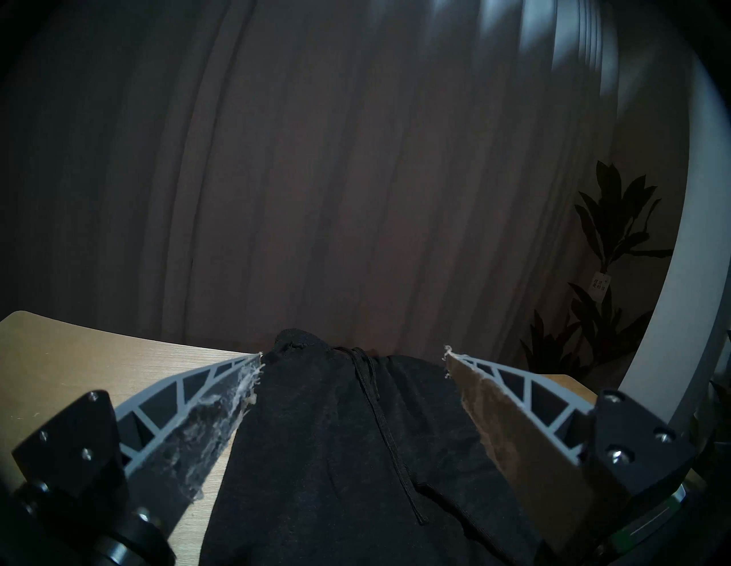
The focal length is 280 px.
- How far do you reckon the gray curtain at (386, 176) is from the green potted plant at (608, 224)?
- That's roughly 98.7 centimeters.
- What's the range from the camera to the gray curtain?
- Approximately 105.4 centimeters.
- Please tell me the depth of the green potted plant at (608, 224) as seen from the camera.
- Roughly 104.9 centimeters.
